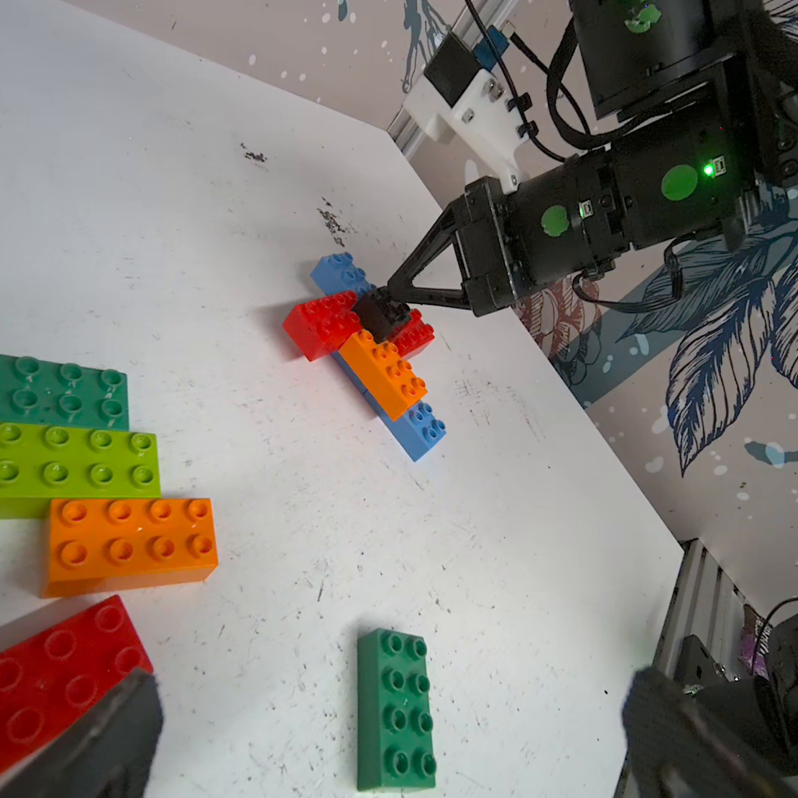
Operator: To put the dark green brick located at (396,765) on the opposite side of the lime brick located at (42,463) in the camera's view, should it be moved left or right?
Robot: Left
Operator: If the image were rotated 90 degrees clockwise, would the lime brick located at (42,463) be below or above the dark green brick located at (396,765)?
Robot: Above
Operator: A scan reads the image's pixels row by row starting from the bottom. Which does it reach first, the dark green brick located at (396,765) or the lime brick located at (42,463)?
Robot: The dark green brick
